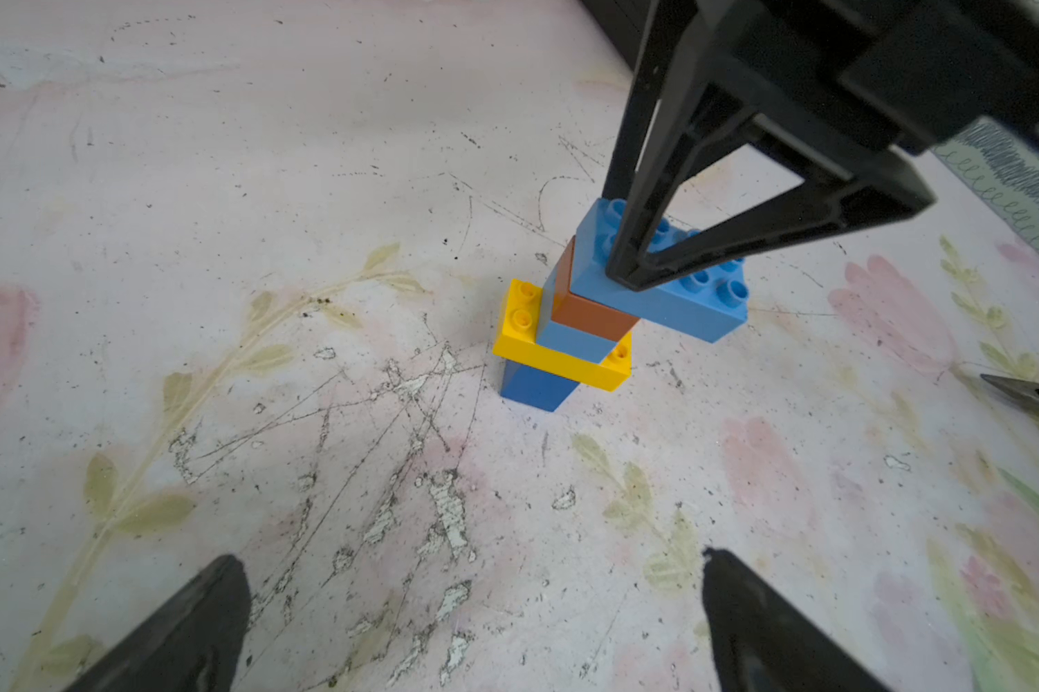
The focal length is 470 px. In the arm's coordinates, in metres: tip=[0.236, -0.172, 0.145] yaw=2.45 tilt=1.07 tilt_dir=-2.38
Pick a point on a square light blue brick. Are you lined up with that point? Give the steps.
Square light blue brick: pixel (575, 341)
Spot straight below the gripper: (412, 615)
Gap right in the image ≈ 0.056 m
Gap up in the image ≈ 0.093 m
Image right, in the arm's axes = (cos(yaw), sin(yaw)) = (cos(2.45), sin(2.45)) = (-0.770, 0.638)
Image up, in the arm's axes = (-sin(yaw), cos(yaw)) = (-0.638, -0.770)
Move = gap right · image right + gap up · image up = 0.056 · (-0.770, 0.638) + 0.093 · (-0.638, -0.770) = (-0.102, -0.036) m
Goal = tip + move = (0.236, -0.172) + (-0.102, -0.036) = (0.134, -0.208) m
Length of the move = √((-0.102)² + (-0.036)²) = 0.108 m
Lined up (within 0.02 m)? 0.108 ≥ 0.02, so no
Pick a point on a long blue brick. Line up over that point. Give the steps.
Long blue brick: pixel (683, 301)
Spot straight below the gripper: (412, 615)
Gap right in the image ≈ 0.081 m
Gap up in the image ≈ 0.088 m
Image right, in the arm's axes = (cos(yaw), sin(yaw)) = (cos(2.45), sin(2.45)) = (-0.770, 0.638)
Image up, in the arm's axes = (-sin(yaw), cos(yaw)) = (-0.638, -0.770)
Move = gap right · image right + gap up · image up = 0.081 · (-0.770, 0.638) + 0.088 · (-0.638, -0.770) = (-0.119, -0.016) m
Goal = tip + move = (0.236, -0.172) + (-0.119, -0.016) = (0.117, -0.188) m
Length of the move = √((-0.119)² + (-0.016)²) = 0.120 m
Lined up to begin with (within 0.02 m)? 0.120 ≥ 0.02, so no
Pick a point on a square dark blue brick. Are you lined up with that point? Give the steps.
Square dark blue brick: pixel (538, 388)
Spot straight below the gripper: (412, 615)
Gap right in the image ≈ 0.057 m
Gap up in the image ≈ 0.095 m
Image right, in the arm's axes = (cos(yaw), sin(yaw)) = (cos(2.45), sin(2.45)) = (-0.770, 0.638)
Image up, in the arm's axes = (-sin(yaw), cos(yaw)) = (-0.638, -0.770)
Move = gap right · image right + gap up · image up = 0.057 · (-0.770, 0.638) + 0.095 · (-0.638, -0.770) = (-0.105, -0.037) m
Goal = tip + move = (0.236, -0.172) + (-0.105, -0.037) = (0.131, -0.209) m
Length of the move = √((-0.105)² + (-0.037)²) = 0.111 m
Lined up (within 0.02 m)? 0.111 ≥ 0.02, so no
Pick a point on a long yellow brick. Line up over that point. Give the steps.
Long yellow brick: pixel (520, 315)
Spot straight below the gripper: (412, 615)
Gap right in the image ≈ 0.036 m
Gap up in the image ≈ 0.110 m
Image right, in the arm's axes = (cos(yaw), sin(yaw)) = (cos(2.45), sin(2.45)) = (-0.770, 0.638)
Image up, in the arm's axes = (-sin(yaw), cos(yaw)) = (-0.638, -0.770)
Move = gap right · image right + gap up · image up = 0.036 · (-0.770, 0.638) + 0.110 · (-0.638, -0.770) = (-0.098, -0.062) m
Goal = tip + move = (0.236, -0.172) + (-0.098, -0.062) = (0.138, -0.234) m
Length of the move = √((-0.098)² + (-0.062)²) = 0.116 m
Lined up to begin with (within 0.02 m)? 0.116 ≥ 0.02, so no
